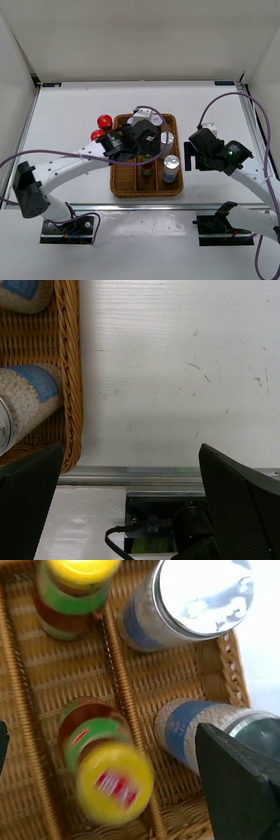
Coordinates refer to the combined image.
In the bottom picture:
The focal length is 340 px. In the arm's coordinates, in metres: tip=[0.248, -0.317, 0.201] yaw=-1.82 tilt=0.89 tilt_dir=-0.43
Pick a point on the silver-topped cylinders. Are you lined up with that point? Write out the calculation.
Silver-topped cylinders: pixel (201, 575)
Where the gripper would land if lowered vertically: (85, 720)
Offset right in the image: about 0.063 m
Offset up in the image: about 0.081 m
Image right, in the arm's axes = (cos(yaw), sin(yaw)) = (cos(-1.82), sin(-1.82)) = (-0.247, -0.969)
Image up, in the arm's axes = (-sin(yaw), cos(yaw)) = (0.969, -0.247)
Move = offset right * image right + offset up * image up = 0.063 * (-0.247, -0.969) + 0.081 * (0.969, -0.247) = (0.063, -0.081) m
Target = tip + move = (0.248, -0.317) + (0.063, -0.081) = (0.311, -0.398) m
Distance to move = sqrt(0.063^2 + (-0.081)^2) = 0.103 m
Lined up (within 0.02 m)? 0.103 >= 0.02, so no
